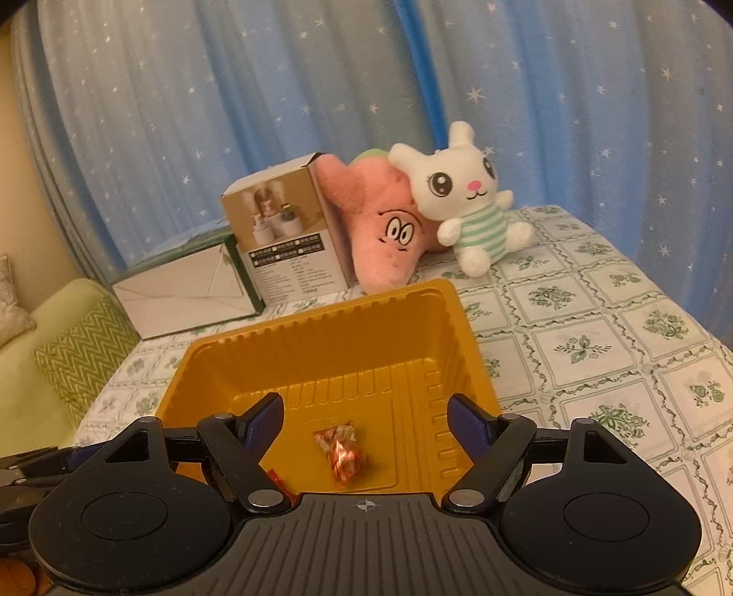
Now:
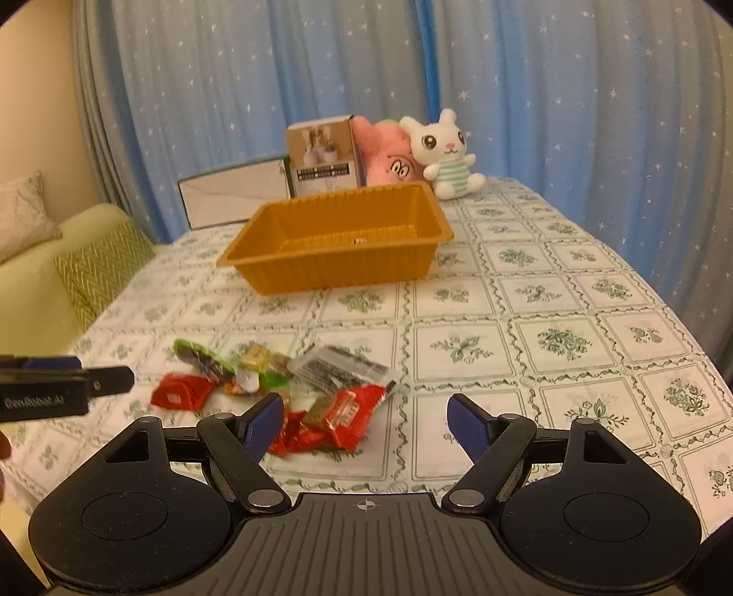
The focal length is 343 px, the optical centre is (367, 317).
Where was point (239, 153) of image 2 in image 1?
[200, 213]
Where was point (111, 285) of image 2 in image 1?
[93, 378]
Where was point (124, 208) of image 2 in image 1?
[100, 281]
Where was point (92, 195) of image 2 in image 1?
[67, 268]
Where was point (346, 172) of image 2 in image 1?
[319, 247]
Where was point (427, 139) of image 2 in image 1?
[437, 179]
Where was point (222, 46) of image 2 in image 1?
[156, 83]
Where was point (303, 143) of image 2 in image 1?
[248, 213]
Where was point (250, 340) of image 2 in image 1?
out of view
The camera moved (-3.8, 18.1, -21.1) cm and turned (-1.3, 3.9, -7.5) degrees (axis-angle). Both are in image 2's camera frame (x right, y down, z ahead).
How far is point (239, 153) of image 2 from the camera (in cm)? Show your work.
Match in image 1: (200, 213)
Lens distortion: too large to triangulate
Depth by eye ~ 99.6 cm
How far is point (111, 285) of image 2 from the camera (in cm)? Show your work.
Match in image 1: (93, 378)
Lens distortion: too large to triangulate
Depth by eye ~ 101.8 cm
